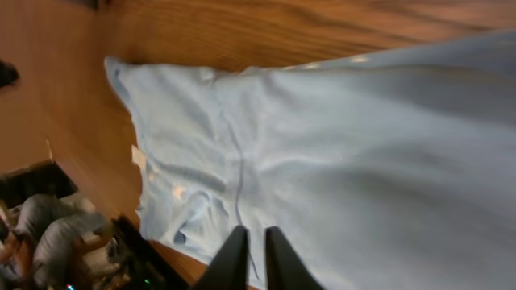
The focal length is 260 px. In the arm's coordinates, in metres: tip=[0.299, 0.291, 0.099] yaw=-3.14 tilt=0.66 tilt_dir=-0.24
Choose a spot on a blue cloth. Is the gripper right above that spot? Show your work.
Blue cloth: pixel (350, 150)
Where the gripper would land: (352, 160)
Error right in the picture: about -0.002 m
Error up in the picture: about 0.007 m
Picture right, in the arm's axes = (cos(yaw), sin(yaw)) = (cos(-3.14), sin(-3.14)) = (-1.000, -0.002)
Picture up, in the arm's axes = (-sin(yaw), cos(yaw)) = (0.002, -1.000)
Move = error right * picture right + error up * picture up = -0.002 * (-1.000, -0.002) + 0.007 * (0.002, -1.000) = (0.002, -0.007) m
Goal = tip + move = (0.299, 0.291) + (0.002, -0.007) = (0.301, 0.284) m
Length of the move = sqrt(0.002^2 + (-0.007)^2) = 0.007 m
Lined up (within 0.02 m)? 0.007 < 0.02, so yes
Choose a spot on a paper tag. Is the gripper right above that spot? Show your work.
Paper tag: pixel (139, 156)
Where the gripper would land: (352, 160)
Error right in the picture: about -0.296 m
Error up in the picture: about -0.062 m
Picture right, in the arm's axes = (cos(yaw), sin(yaw)) = (cos(-3.14), sin(-3.14)) = (-1.000, -0.002)
Picture up, in the arm's axes = (-sin(yaw), cos(yaw)) = (0.002, -1.000)
Move = error right * picture right + error up * picture up = -0.296 * (-1.000, -0.002) + (-0.062) * (0.002, -1.000) = (0.296, 0.063) m
Goal = tip + move = (0.299, 0.291) + (0.296, 0.063) = (0.595, 0.354) m
Length of the move = sqrt(0.296^2 + 0.063^2) = 0.303 m
Lined up (within 0.02 m)? 0.303 >= 0.02, so no
